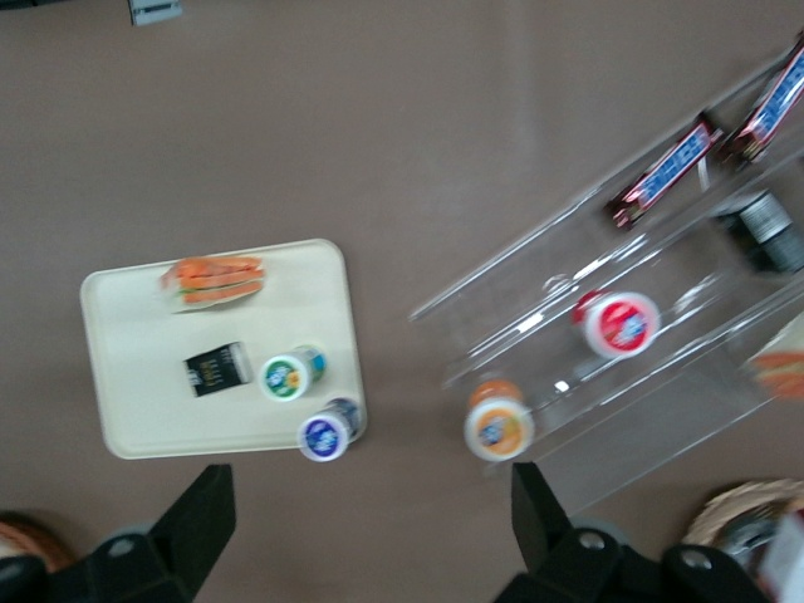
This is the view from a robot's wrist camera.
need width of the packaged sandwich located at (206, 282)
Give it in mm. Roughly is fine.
55
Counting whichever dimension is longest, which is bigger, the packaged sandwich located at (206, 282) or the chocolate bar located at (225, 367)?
packaged sandwich
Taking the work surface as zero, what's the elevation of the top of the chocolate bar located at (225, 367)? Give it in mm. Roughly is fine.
30
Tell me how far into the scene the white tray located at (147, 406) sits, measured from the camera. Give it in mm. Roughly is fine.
672
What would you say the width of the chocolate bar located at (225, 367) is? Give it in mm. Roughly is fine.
50
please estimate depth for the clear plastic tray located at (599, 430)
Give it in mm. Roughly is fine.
584
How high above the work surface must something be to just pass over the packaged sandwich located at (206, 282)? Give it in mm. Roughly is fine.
111
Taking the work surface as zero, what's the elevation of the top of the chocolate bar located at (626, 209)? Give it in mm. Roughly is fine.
48
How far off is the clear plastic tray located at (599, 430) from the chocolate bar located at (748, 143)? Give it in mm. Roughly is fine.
352
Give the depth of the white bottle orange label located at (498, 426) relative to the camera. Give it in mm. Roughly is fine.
432
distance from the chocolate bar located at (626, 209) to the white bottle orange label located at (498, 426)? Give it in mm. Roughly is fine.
277
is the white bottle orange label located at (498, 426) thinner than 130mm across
Yes
